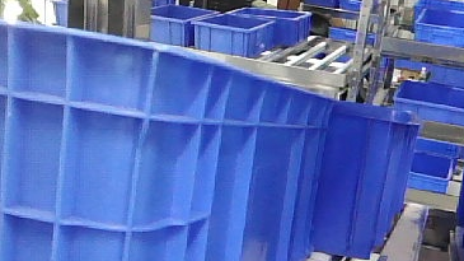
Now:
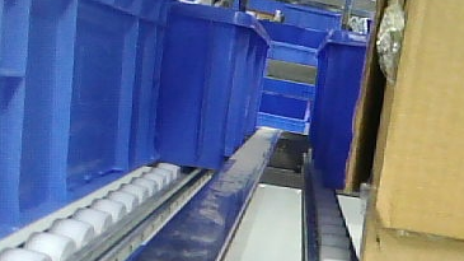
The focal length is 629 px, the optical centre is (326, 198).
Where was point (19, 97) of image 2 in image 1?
[203, 234]
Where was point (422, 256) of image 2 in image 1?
out of view
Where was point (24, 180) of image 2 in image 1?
out of view
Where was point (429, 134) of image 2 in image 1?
out of view
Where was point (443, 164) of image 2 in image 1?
out of view
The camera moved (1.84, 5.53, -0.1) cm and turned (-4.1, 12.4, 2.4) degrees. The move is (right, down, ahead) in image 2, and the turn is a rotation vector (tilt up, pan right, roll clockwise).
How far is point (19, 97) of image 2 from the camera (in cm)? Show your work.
In image 1: (203, 234)
Lens distortion: small
With the camera's turn undone = (203, 234) rotated by (4.1, -12.4, -2.4) degrees = (54, 198)
Shift in y = 198 − 97 = 101 px
Pixels from centre = 198 − 198 = 0 px
Depth = (focal length × move down − pixels from centre × move ahead) ÷ shift = (629 × 5.53 − 0 × (-0.1)) ÷ 101 = (3478.37 − 0) ÷ 101 = 3478.37 ÷ 101 = 34.4 cm
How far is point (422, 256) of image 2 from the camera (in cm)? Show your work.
In image 1: out of view, so can't triangulate
Depth ≈ 42.2 cm
